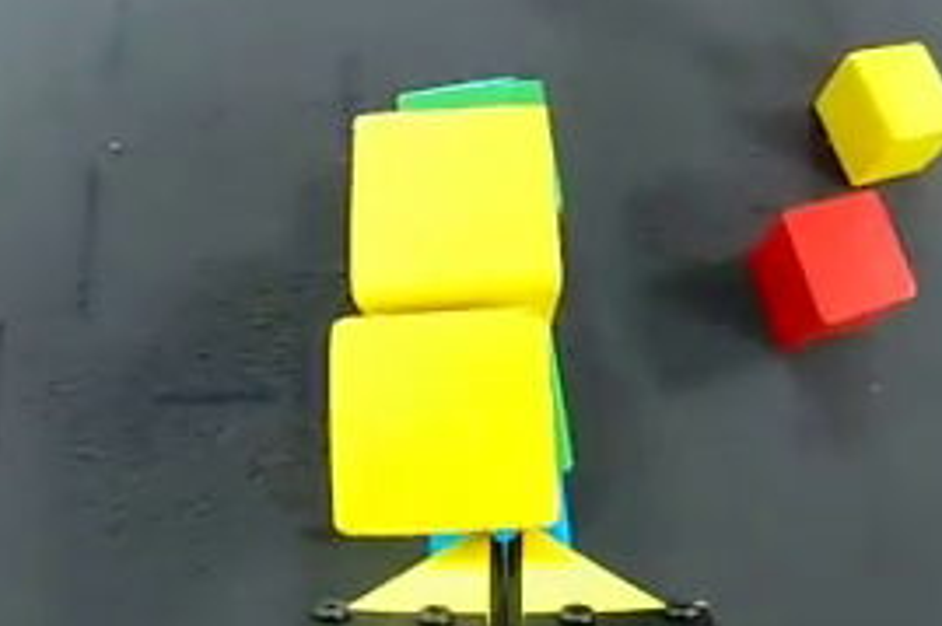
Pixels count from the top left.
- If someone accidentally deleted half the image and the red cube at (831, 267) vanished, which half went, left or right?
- Right
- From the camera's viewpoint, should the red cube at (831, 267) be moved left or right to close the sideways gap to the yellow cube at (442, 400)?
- Left
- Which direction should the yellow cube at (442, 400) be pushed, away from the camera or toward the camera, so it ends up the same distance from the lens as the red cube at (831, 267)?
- Away from the camera
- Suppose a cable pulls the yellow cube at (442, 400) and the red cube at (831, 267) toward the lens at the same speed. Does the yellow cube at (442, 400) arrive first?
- Yes
